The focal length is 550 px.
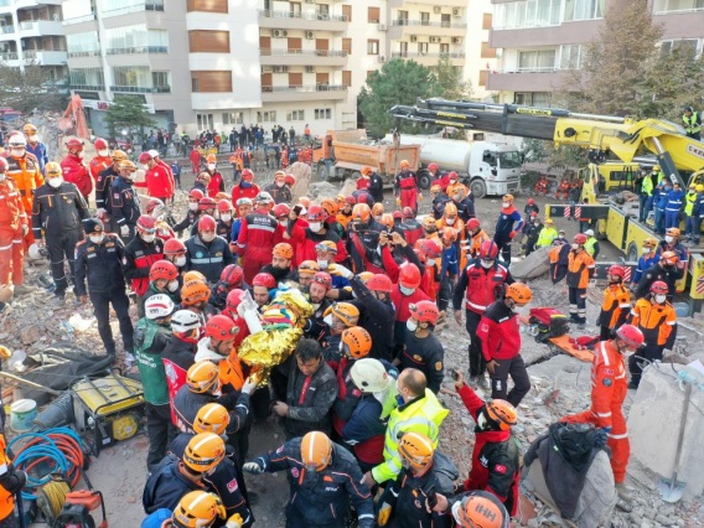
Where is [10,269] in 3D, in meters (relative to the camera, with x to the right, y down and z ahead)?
(-5.64, 0.09, 9.00)

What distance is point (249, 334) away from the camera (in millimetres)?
5334

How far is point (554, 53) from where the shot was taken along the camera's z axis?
30.6m

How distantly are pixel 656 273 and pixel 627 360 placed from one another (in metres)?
1.88

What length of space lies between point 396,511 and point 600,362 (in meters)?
2.75

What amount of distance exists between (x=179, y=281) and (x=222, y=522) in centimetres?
348

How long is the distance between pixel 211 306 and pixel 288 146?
78.2 ft

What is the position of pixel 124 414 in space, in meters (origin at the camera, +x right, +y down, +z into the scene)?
(-2.42, 1.60, 5.83)

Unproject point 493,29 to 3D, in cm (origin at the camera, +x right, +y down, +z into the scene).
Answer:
(825, -1368, 3249)

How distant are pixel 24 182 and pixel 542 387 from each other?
945 centimetres

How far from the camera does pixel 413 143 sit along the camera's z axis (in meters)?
25.8

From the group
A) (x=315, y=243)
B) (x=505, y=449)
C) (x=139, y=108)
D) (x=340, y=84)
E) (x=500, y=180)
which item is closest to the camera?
(x=505, y=449)

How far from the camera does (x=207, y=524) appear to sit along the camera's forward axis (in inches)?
125

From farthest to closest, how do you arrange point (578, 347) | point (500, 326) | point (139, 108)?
1. point (139, 108)
2. point (578, 347)
3. point (500, 326)

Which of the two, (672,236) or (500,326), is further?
(672,236)

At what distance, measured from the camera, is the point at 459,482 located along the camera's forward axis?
5.67 meters

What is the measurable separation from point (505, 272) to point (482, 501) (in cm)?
444

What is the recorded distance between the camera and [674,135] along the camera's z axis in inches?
515

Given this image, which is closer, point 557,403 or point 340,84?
point 557,403

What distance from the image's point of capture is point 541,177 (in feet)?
87.2

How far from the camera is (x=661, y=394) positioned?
20.2ft

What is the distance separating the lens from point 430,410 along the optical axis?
4178 mm

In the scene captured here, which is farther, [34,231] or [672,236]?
[672,236]
